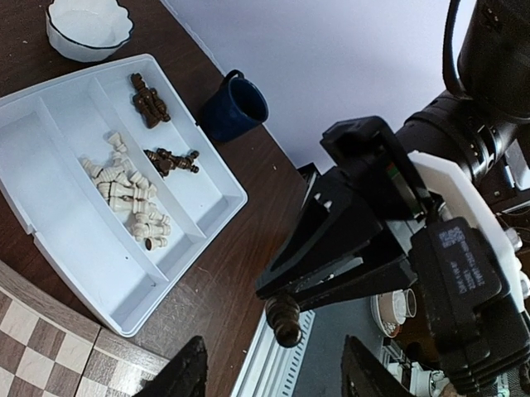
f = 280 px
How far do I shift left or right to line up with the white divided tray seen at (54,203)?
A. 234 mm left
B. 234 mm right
A. 234 mm left
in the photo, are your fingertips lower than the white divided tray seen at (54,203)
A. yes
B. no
A. yes
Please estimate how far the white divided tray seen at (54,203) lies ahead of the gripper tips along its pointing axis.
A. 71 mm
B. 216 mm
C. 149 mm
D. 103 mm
C. 149 mm
